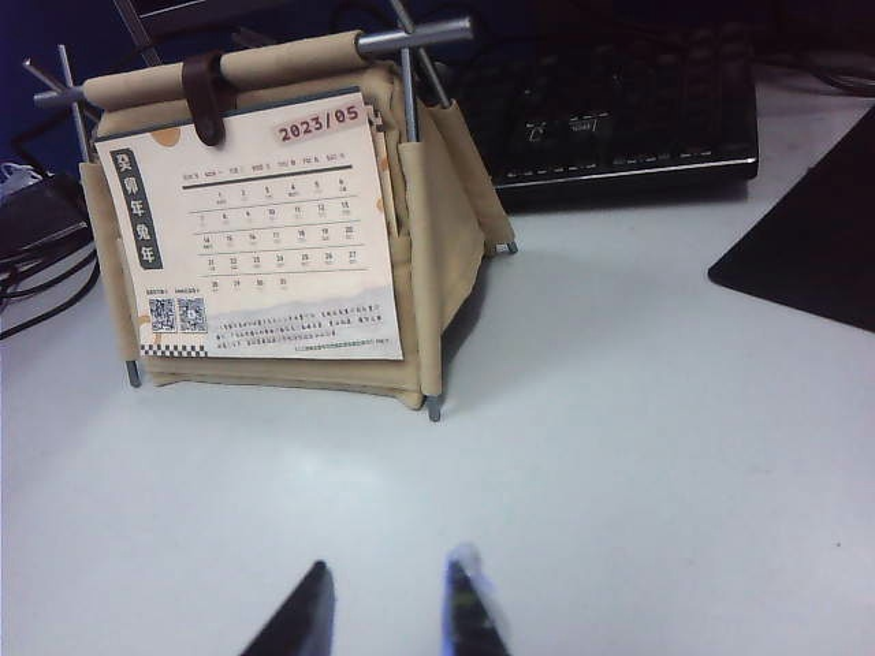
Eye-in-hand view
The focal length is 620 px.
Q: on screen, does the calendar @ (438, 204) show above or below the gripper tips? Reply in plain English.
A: In the image, the calendar @ (438, 204) is above the gripper tips.
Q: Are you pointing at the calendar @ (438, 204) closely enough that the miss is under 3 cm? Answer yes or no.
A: yes
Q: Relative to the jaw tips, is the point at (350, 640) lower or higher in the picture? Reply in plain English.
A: In the picture, the point at (350, 640) appears lower than the jaw tips.
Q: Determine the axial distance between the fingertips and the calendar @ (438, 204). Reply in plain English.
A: Still 20.4 cm.
